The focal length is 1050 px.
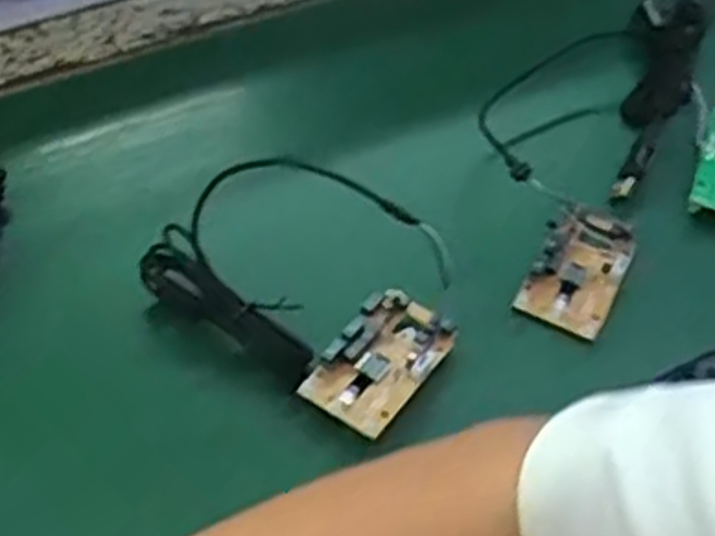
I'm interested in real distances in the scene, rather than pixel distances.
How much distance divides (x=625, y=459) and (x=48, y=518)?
0.934 ft

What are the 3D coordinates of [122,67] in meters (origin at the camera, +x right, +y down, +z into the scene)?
(-0.143, -0.122, 0.634)

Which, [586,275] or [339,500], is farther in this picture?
[586,275]

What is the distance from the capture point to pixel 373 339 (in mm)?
519

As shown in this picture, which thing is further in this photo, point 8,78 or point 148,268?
point 8,78

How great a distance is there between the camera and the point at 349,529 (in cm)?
32.2

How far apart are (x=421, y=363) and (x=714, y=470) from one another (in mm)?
236

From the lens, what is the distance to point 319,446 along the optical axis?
483 mm

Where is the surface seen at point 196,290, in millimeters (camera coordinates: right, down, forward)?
(-80, 11, 519)

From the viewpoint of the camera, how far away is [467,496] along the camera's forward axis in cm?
31.8

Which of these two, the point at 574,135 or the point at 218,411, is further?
the point at 574,135

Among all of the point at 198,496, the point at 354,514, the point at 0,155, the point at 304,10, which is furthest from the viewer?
the point at 304,10

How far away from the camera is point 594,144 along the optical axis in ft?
2.059

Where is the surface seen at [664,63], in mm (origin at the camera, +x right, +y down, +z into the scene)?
(184, -123, 642)

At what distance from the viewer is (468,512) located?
31.7cm

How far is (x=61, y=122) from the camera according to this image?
0.620 metres

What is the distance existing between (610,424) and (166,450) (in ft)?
0.828

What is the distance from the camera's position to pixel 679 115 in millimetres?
623

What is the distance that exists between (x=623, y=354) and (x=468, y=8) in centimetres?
32.0

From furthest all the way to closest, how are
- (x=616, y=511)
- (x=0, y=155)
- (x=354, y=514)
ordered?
(x=0, y=155)
(x=354, y=514)
(x=616, y=511)

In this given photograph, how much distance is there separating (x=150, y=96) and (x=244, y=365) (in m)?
0.207

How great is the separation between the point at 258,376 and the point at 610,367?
0.178 meters

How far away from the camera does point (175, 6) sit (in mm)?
670
